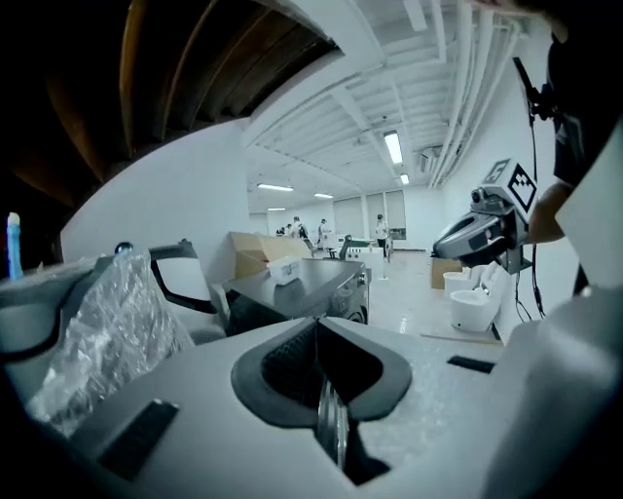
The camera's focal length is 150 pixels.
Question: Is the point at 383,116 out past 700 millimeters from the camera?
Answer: yes

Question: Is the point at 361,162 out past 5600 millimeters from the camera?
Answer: no

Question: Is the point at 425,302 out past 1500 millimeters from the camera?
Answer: yes

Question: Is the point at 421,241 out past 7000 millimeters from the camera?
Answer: no

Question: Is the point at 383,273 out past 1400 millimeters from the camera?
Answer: yes

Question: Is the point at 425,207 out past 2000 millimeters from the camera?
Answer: yes

